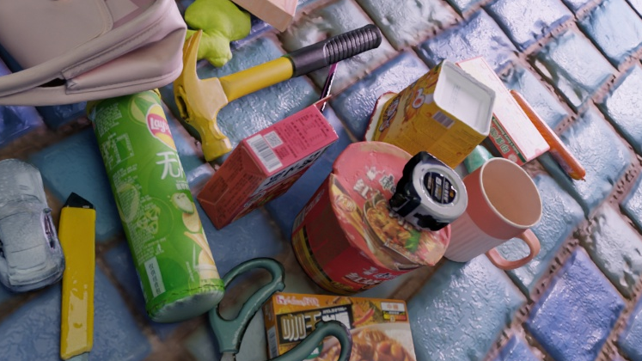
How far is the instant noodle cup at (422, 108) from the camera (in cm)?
89.5
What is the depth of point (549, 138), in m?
1.058
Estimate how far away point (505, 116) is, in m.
1.018
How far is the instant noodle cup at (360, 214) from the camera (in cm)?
78.8
